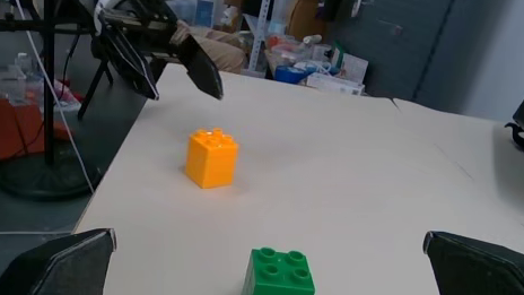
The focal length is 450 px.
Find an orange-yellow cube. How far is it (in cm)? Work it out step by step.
Location: (212, 150)
Endpoints: (208, 186), (215, 129)
Size in the image = sqrt((215 - 208)^2 + (186 - 129)^2) = 57 px
Physical size: about 4.8 cm
Distance from the camera = focal length * physical size / size in the image = 450 * 4.8 / 57 = 37.9 cm
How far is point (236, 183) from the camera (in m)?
0.396
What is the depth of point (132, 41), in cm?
39.5
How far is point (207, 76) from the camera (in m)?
0.422
